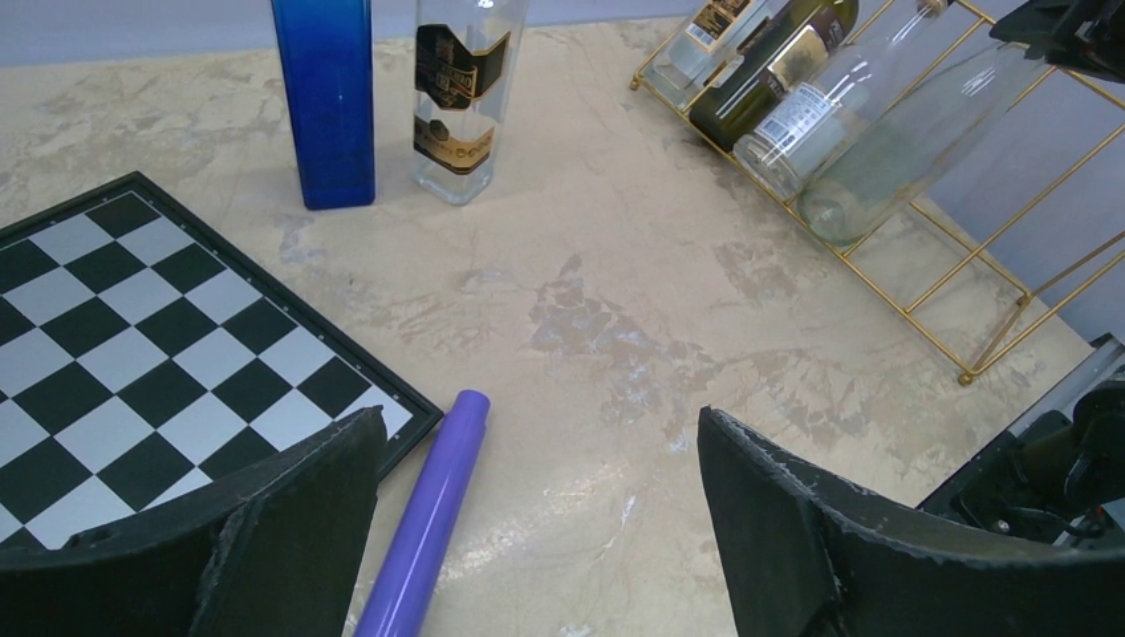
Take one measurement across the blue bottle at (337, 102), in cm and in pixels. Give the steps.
True size ≈ 5.8 cm
Edge pixels: (288, 105), (372, 100)
Size in pixels = √((372 - 288)² + (105 - 100)²) = 84 px
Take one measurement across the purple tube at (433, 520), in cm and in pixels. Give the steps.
True size ≈ 3.1 cm
Edge pixels: (405, 509), (453, 528)
Size in pixels = √((453 - 405)² + (528 - 509)²) = 52 px
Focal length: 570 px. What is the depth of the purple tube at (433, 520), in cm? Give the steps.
Distance from the camera = focal length × true size / size in pixels = 570 × 3.1 / 52 = 34.0 cm
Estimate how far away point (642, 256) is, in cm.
55.7
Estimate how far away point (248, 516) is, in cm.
8.1
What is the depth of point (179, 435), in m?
0.340
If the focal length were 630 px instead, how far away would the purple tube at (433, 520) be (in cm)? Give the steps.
Distance from the camera = focal length × true size / size in pixels = 630 × 3.1 / 52 = 37.6 cm
